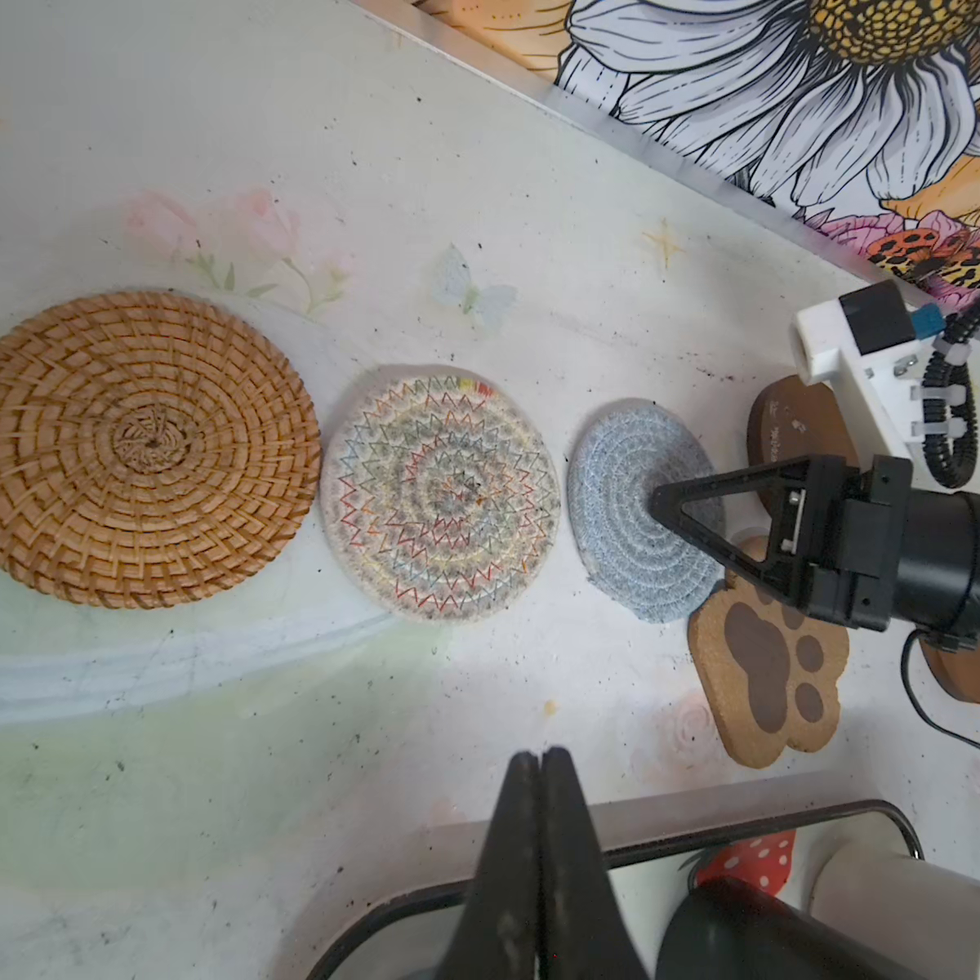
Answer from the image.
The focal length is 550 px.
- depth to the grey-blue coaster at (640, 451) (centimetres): 30.1
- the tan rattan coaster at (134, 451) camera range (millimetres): 190
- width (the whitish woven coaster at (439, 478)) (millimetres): 103
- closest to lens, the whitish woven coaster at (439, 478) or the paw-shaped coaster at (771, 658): whitish woven coaster
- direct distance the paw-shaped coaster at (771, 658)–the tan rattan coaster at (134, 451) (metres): 0.319
